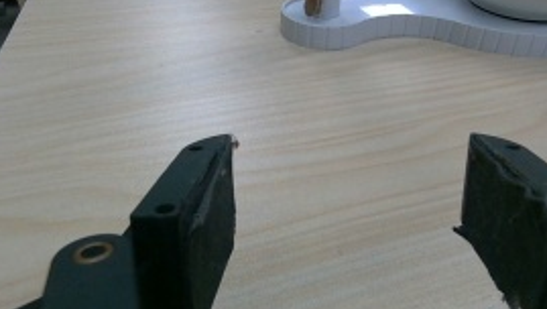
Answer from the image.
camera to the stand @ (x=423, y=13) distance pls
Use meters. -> 0.283 meters
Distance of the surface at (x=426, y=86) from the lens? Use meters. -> 0.239 meters
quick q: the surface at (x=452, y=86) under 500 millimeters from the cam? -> yep
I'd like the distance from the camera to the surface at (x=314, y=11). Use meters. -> 0.274 meters
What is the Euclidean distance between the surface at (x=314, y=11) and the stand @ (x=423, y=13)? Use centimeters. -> 7.5 centimeters
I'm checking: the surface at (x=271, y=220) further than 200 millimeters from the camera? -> nope
